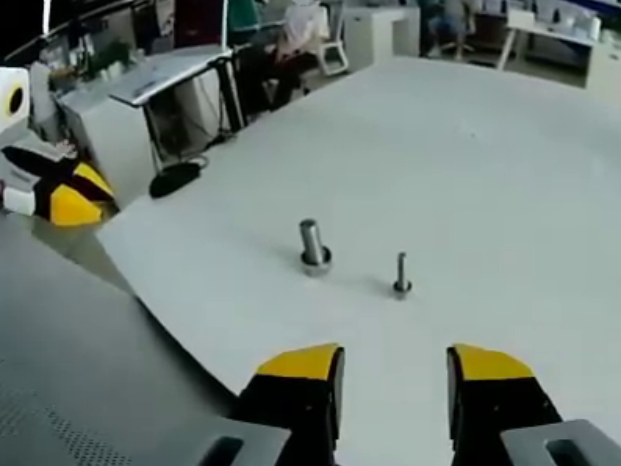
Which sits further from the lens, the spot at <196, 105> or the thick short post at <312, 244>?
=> spot at <196, 105>
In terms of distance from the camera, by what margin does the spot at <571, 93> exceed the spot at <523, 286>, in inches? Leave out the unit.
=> 15.9
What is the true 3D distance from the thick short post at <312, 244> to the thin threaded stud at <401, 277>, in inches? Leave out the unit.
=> 3.9
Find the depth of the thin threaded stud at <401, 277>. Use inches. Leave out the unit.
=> 12.7
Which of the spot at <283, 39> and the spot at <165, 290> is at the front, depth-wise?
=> spot at <165, 290>
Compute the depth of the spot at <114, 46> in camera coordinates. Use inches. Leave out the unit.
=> 98.5
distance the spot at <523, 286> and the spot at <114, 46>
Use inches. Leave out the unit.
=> 144.0
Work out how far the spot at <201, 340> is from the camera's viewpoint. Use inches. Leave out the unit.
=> 13.2
